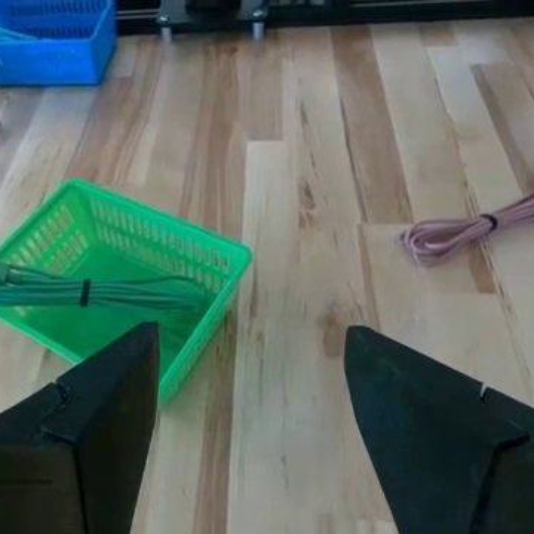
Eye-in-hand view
- the green basket @ (111, 289) axial distance ahead of gripper: 18.8cm
- required lateral move for the green basket @ (111, 289): left
